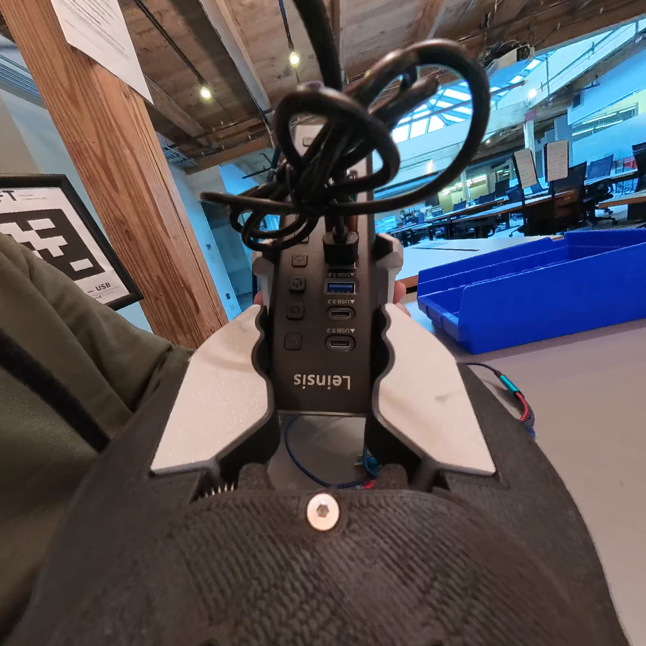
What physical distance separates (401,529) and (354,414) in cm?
5.9

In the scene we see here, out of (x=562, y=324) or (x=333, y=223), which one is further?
(x=562, y=324)

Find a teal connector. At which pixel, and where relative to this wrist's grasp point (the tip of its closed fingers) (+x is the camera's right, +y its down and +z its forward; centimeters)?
[507, 383], offset (19.0, 7.0, 13.4)

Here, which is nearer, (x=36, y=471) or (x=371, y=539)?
(x=371, y=539)

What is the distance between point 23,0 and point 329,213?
1.12m

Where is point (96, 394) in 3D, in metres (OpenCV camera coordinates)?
(-0.236, 0.075, 0.283)

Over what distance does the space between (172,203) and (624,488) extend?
40.91 inches

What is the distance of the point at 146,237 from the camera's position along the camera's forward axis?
2.516 feet

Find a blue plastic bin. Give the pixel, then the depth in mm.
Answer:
(531, 290), 341 mm

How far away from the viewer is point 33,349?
0.25m

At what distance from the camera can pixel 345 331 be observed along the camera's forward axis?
11.5 cm

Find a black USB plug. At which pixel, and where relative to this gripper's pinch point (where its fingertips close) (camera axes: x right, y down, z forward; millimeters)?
(339, 247), offset (7, -25, -28)

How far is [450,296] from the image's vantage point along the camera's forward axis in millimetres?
543

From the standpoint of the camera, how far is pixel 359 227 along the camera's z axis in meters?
0.12

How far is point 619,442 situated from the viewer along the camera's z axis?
0.677 ft

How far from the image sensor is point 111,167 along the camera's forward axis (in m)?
0.72

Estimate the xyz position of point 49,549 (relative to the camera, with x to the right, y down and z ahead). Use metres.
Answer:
(-0.192, 0.159, 0.190)

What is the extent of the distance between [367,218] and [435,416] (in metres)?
0.09

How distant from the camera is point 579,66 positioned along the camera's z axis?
4.83 m

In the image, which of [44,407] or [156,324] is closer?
[44,407]
